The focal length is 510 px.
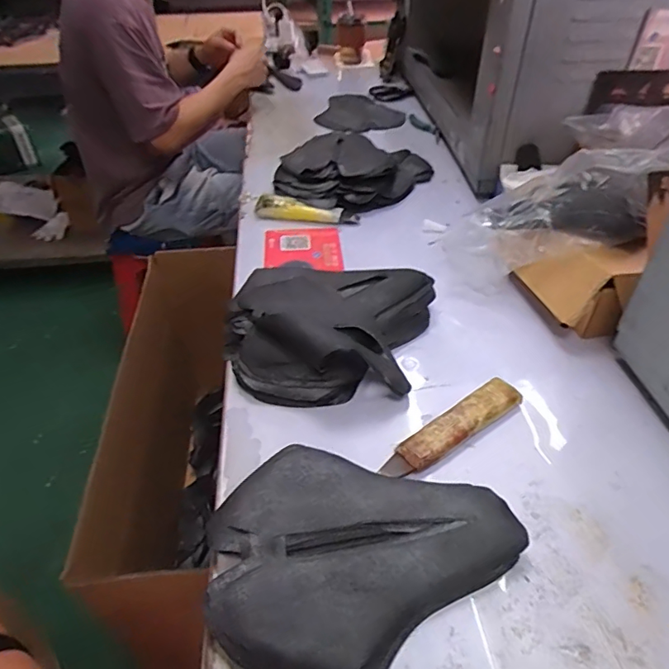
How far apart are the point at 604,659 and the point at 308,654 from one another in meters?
0.22

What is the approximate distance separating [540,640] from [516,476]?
14.9 centimetres

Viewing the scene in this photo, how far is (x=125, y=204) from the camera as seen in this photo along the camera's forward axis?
4.458 ft

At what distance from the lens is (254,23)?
1.76 meters

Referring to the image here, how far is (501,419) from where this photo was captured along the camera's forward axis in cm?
55.7

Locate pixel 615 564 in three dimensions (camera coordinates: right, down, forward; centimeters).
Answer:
(24.1, 19.7, 44.0)

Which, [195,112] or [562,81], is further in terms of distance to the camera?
[195,112]

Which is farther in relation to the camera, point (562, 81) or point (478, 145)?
point (478, 145)

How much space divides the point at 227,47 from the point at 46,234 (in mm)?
1332

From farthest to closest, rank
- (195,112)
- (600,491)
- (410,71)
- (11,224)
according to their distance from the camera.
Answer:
(11,224) → (410,71) → (195,112) → (600,491)

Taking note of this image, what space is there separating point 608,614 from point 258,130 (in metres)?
1.07

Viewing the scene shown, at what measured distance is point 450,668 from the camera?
0.38 m

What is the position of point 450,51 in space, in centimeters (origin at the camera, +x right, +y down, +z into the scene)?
(26.4, -64.3, 116.8)

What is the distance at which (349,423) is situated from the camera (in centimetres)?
55.6

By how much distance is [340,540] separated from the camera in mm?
445

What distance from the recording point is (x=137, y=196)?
1.32 metres

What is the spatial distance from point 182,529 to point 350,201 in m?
0.93

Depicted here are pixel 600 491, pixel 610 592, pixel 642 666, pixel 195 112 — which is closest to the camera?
pixel 642 666

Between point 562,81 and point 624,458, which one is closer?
point 624,458

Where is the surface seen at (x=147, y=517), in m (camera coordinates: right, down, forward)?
(-0.493, 0.483, 1.355)

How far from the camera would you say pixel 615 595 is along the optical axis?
42.2cm

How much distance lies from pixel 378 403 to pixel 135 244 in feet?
3.58

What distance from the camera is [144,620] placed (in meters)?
0.68
